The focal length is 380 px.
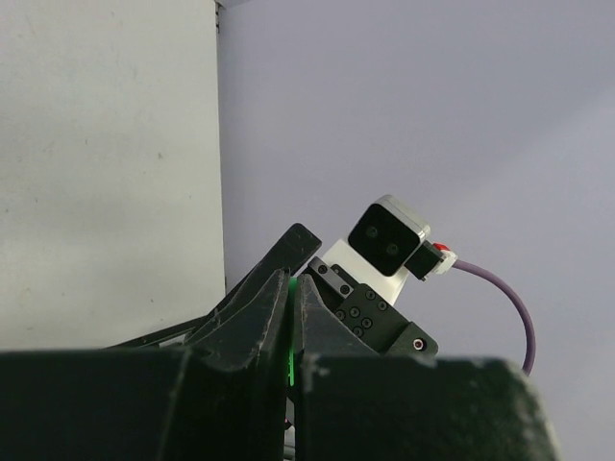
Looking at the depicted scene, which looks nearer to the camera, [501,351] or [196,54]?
[501,351]

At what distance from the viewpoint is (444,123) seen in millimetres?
709

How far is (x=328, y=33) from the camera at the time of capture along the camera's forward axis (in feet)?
2.64

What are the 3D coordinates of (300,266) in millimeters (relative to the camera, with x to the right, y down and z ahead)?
(-3, 21, 248)

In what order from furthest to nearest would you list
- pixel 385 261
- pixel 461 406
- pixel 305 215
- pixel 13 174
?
pixel 305 215 → pixel 13 174 → pixel 385 261 → pixel 461 406

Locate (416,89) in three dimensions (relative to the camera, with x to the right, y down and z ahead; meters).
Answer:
(0.216, -0.282, 0.731)

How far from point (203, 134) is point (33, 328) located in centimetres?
49.0

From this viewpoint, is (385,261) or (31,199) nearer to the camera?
(385,261)

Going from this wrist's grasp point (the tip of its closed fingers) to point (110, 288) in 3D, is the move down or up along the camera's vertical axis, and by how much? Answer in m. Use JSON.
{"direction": "down", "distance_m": 0.068}

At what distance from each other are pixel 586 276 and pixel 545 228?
3.87 inches

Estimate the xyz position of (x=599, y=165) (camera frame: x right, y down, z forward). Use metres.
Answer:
(0.473, -0.112, 0.602)

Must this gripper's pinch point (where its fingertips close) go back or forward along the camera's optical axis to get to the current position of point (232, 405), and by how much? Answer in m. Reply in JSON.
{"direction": "back", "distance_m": 0.098}

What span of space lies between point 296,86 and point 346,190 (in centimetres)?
26.1

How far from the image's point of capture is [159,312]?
2.259ft

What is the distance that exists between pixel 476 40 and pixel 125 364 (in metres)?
0.81

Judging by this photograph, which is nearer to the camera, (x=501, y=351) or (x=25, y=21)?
(x=25, y=21)

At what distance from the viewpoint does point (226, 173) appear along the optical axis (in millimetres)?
909

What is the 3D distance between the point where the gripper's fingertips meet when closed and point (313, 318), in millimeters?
56

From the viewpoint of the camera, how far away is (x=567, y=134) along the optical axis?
0.62m

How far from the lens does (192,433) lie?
0.125 ft

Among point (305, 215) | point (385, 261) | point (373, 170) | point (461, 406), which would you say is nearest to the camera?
point (461, 406)

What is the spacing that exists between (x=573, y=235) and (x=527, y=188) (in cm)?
10.5

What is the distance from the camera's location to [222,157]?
2.992 feet

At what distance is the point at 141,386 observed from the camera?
0.105 ft

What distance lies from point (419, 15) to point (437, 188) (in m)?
0.34

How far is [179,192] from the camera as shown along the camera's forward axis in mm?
741

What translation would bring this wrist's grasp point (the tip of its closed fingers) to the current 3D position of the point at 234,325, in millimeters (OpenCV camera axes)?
(-12, 5, -59)
